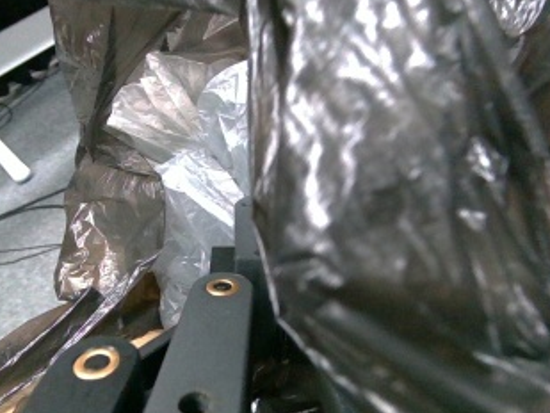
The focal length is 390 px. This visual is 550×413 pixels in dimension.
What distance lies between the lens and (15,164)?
1.603 meters

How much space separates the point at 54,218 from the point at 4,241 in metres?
0.203

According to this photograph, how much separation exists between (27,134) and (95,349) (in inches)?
84.58

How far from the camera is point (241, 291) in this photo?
75 mm

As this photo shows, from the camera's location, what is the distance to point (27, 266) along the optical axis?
1.309 m

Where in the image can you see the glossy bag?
(408, 189)

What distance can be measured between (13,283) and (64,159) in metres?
0.621

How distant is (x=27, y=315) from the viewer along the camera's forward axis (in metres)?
1.186

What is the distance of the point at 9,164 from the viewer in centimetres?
160.4

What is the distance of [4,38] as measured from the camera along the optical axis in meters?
1.663

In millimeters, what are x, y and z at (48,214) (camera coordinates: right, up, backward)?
(-902, -32, -1453)

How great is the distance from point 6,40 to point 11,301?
4.069ft

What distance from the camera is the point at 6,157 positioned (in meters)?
1.633

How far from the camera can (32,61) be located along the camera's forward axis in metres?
2.027

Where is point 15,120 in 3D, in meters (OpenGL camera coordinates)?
(-1.355, 0.452, -1.879)
